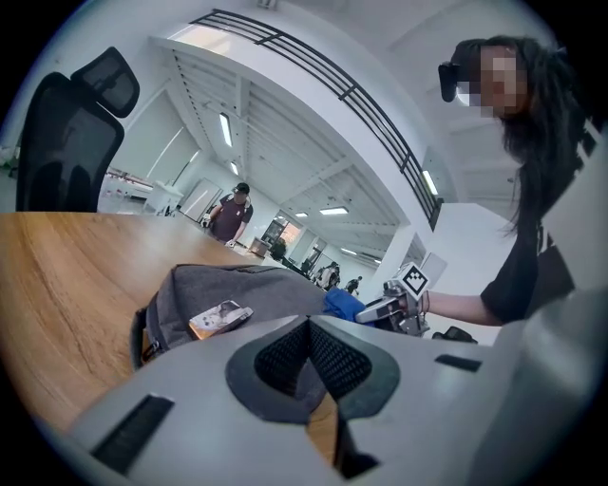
- Depth order question: does the point at <316, 138> come after the point at <419, 155> going away from the camera? Return a boolean.
- False
- Which is more close to camera, the point at <228, 169> or the point at <342, 163>?
- The point at <342, 163>
- What's the depth to the point at <269, 145>?
- Around 2.77 m
- So how far away from us is the point at <260, 249> in this picture?
- Around 4.78 m
- If I'm looking through this camera, how far away is the point at <343, 133>?
- Around 1.46 m
- Can you estimate how far the point at <269, 145> is from the point at <419, 155>?
- Around 3.31 m
- Measure how far the point at <342, 163> and the point at <228, 169> are from each other.
- Around 4.83 m
